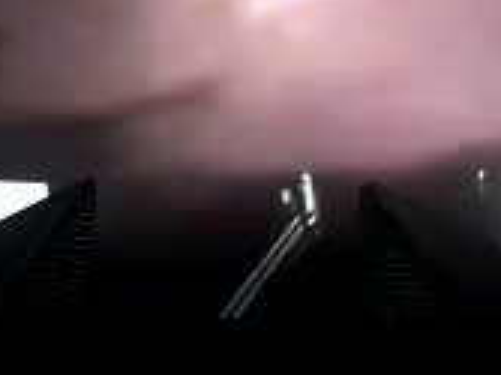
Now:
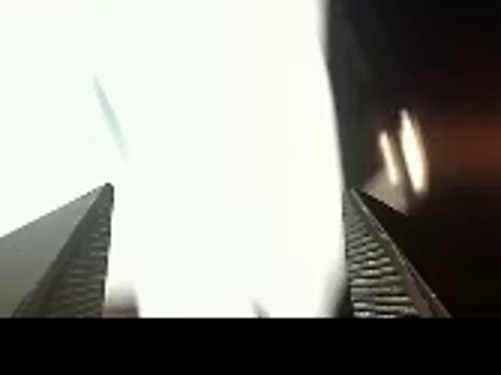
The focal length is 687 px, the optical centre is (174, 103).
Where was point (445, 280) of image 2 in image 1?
on the gripper
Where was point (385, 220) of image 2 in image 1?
on the gripper
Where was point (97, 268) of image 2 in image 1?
on the gripper
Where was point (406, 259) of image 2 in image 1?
on the gripper
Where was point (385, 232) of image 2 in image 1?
on the gripper
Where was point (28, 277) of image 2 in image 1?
on the gripper
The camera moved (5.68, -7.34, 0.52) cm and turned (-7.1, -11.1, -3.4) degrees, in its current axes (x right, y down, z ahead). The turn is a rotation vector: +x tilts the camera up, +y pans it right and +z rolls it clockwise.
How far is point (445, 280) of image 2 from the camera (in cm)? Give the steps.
Same point in image 1: it moves with the camera, so can't triangulate
Depth: about 11.4 cm
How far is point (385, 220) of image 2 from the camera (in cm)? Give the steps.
Same point in image 1: it moves with the camera, so can't triangulate
Depth: about 14.1 cm
